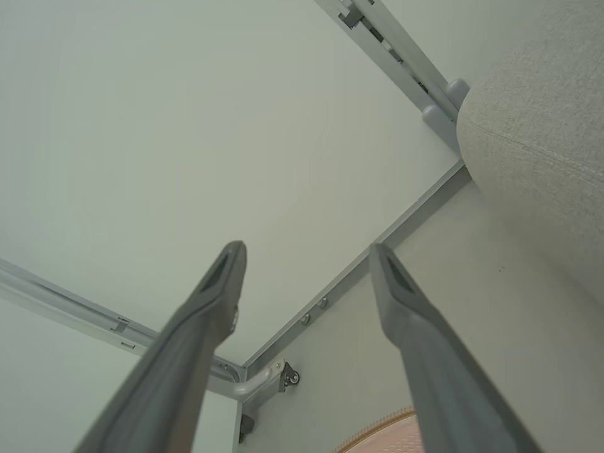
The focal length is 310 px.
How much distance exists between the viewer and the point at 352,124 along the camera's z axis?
0.664 m

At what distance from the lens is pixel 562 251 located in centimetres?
27.9

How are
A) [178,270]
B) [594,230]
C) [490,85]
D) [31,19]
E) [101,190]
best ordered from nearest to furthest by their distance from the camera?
[594,230] < [490,85] < [31,19] < [101,190] < [178,270]

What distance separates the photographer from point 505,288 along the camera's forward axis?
0.547 metres

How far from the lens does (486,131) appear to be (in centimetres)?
33.3

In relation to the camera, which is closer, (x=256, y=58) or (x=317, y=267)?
(x=256, y=58)

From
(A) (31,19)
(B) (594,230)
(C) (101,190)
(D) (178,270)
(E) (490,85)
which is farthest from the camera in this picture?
(D) (178,270)

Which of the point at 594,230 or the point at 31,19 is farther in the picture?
the point at 31,19

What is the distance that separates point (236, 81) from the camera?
23.88 inches

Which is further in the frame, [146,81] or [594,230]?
[146,81]

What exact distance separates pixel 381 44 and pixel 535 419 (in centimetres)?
67.0

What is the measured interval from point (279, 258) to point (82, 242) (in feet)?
1.633

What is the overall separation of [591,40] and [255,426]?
3.516 ft

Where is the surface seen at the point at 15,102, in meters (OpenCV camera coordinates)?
(-0.572, -0.247, 0.578)

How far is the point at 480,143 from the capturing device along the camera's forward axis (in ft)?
1.142

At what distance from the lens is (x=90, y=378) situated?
0.684 metres

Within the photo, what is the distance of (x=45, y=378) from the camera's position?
0.627m

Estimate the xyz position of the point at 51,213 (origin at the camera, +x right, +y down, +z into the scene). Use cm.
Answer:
(-59.4, -3.0, 70.6)

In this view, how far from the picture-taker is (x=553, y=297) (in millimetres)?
477

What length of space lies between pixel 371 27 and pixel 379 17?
0.021m

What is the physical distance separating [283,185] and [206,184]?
6.97 inches

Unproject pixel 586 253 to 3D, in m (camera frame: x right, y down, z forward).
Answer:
(0.226, 0.021, 0.240)

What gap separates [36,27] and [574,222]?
833 mm
